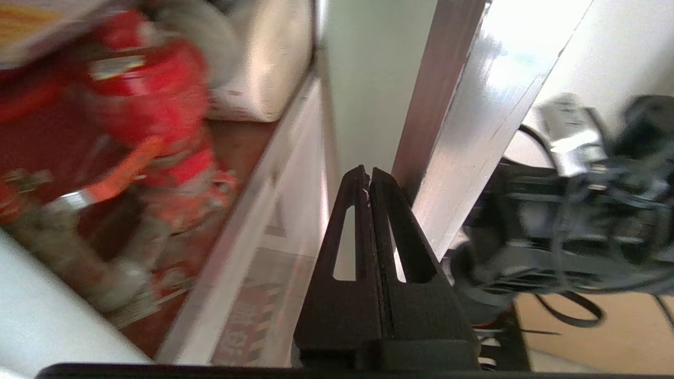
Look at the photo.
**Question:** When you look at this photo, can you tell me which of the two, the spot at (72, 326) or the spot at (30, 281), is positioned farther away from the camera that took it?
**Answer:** the spot at (72, 326)

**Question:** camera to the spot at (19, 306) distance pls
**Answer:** 15.5 centimetres

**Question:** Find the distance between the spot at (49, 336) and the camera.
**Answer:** 17.3 centimetres

